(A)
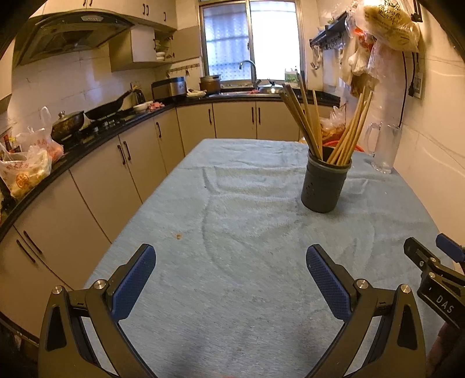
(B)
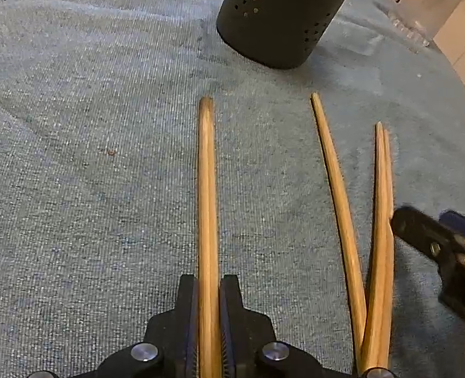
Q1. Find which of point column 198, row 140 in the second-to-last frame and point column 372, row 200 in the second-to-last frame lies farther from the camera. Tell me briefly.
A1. Point column 198, row 140 in the second-to-last frame.

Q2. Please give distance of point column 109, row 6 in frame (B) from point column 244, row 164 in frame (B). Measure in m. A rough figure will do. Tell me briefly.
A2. My estimate is 0.16 m.

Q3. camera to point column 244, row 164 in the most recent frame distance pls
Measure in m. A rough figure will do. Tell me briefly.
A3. I'd estimate 0.17 m.

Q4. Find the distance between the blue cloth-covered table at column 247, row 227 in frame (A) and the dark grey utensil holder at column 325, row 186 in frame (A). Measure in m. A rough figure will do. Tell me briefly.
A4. Straight line: 0.15 m.

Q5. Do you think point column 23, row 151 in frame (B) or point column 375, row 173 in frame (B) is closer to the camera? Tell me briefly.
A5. That would be point column 23, row 151 in frame (B).

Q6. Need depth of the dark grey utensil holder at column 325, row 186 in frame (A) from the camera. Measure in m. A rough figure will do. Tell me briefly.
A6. 0.27 m from the camera.

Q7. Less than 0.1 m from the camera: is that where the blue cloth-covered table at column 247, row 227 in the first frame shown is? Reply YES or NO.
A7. NO.

